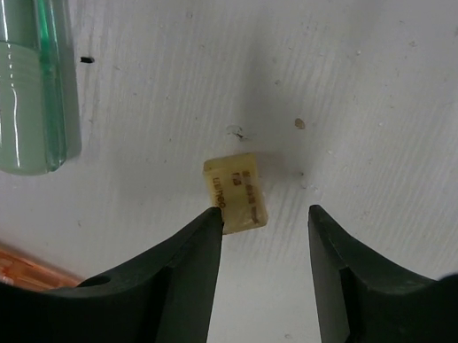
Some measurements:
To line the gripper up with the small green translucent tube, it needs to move 8.5 centimeters left.
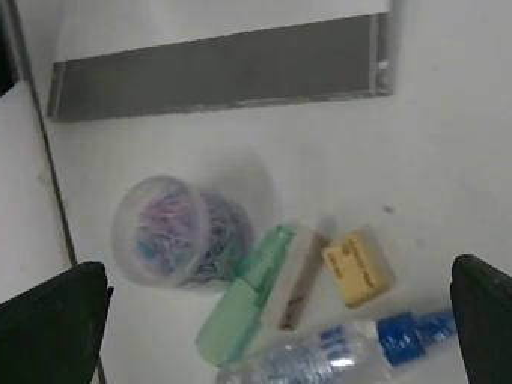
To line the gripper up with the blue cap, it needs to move 5.3 centimeters right.
